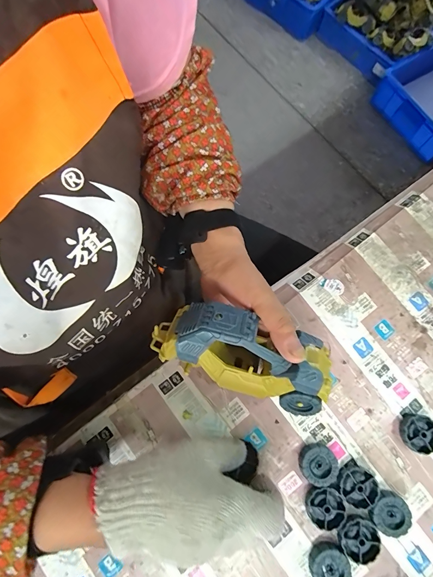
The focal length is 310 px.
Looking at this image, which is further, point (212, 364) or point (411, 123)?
point (411, 123)

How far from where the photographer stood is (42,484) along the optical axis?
23.3 centimetres

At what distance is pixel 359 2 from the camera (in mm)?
1255

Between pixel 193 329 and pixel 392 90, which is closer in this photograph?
pixel 193 329

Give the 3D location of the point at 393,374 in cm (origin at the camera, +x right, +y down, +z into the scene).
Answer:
(20.6, 10.0, 35.7)

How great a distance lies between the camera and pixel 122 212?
0.262 meters

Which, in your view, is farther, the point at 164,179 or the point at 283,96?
the point at 283,96

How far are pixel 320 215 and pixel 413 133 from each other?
0.520 metres

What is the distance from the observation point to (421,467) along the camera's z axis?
0.335 meters

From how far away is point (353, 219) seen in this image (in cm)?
118.2

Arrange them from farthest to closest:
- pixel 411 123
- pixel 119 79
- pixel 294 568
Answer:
pixel 411 123
pixel 294 568
pixel 119 79

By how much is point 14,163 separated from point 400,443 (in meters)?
0.439

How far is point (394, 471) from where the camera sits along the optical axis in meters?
0.333

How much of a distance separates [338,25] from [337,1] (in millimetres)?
96

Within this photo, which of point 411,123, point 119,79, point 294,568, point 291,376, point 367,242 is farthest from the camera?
point 411,123

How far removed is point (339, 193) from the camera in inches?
47.96

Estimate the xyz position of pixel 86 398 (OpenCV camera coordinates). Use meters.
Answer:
(-0.179, 0.151, 0.421)

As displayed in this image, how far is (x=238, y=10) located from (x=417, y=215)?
1.531 m

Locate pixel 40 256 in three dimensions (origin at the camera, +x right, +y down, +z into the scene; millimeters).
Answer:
(-139, -26, 241)

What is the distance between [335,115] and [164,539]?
1542 millimetres

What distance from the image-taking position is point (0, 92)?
17.1 cm

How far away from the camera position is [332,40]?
138.0 centimetres

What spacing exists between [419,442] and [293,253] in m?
0.325
